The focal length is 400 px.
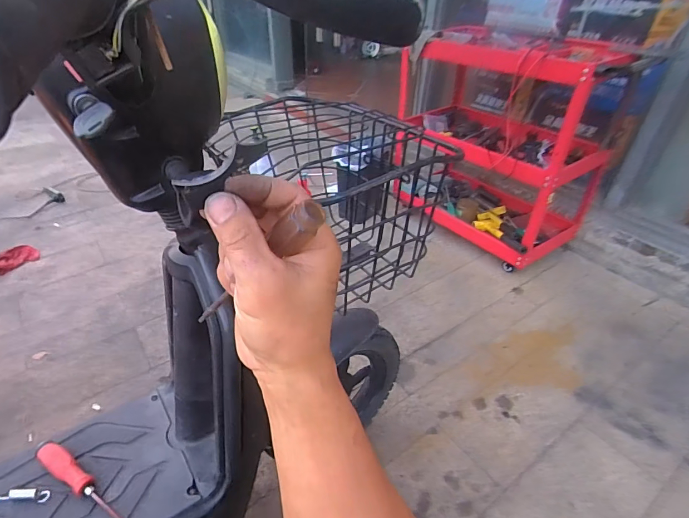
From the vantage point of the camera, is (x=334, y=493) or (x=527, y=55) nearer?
(x=334, y=493)

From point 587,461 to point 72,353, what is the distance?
137.6 centimetres

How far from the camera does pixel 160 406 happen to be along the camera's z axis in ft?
2.239

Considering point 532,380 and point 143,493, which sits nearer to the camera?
point 143,493

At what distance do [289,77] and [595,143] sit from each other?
6.576 feet

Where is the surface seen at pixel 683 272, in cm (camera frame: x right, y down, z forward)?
(100.3, 4.0, 123.8)

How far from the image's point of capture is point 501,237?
1.368 metres

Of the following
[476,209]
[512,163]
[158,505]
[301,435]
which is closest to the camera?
[301,435]

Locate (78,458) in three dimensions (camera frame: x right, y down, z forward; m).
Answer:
(-0.416, 0.313, 0.600)

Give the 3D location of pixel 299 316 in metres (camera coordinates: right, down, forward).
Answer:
(-0.025, 0.031, 0.214)

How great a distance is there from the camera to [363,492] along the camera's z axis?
0.243 m

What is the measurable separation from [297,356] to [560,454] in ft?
3.272

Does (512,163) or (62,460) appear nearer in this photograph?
(62,460)

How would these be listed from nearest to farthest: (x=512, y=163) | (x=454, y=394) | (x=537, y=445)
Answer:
1. (x=537, y=445)
2. (x=454, y=394)
3. (x=512, y=163)

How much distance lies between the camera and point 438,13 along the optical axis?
1.619 meters

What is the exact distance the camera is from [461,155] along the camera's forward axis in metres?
0.476

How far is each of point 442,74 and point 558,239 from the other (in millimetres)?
840

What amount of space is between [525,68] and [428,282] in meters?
0.664

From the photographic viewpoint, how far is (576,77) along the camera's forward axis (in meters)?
1.005

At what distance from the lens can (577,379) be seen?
3.625 feet

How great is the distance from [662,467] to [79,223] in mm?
2041

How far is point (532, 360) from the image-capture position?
1.147 meters

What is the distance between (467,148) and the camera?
133.5 cm
